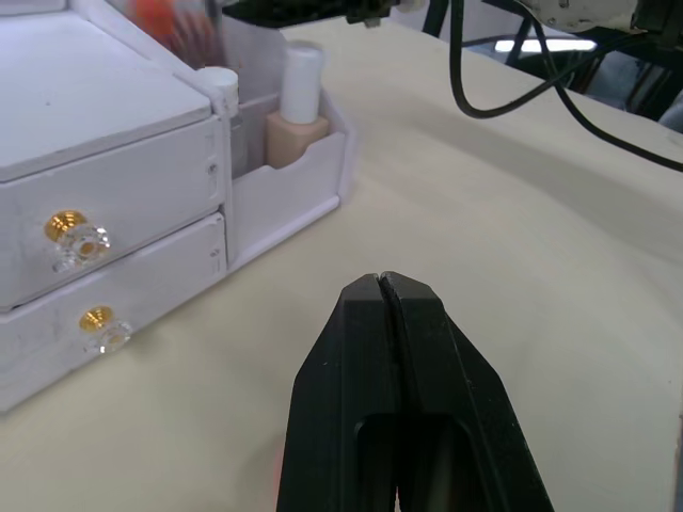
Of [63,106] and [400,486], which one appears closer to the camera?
[400,486]

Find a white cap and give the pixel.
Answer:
(296, 118)

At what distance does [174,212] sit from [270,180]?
74 mm

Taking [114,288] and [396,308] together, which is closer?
[396,308]

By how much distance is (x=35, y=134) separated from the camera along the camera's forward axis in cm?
15.9

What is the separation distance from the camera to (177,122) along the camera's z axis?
17.9 centimetres

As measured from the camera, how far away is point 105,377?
0.220 metres

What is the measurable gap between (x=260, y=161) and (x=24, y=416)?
0.197m

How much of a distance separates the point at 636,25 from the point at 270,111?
0.229 m

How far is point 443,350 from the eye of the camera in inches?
2.61

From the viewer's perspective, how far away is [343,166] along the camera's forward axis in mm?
310

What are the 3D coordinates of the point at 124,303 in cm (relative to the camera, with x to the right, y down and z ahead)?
(-10.4, 2.5, 20.0)

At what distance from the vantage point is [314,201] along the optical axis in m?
0.302

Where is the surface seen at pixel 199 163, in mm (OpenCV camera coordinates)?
(-65, -40, 191)

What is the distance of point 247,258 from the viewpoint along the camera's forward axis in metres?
0.264

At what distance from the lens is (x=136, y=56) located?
0.219 m

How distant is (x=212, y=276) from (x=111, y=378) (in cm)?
7.4

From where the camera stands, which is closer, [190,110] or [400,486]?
[400,486]
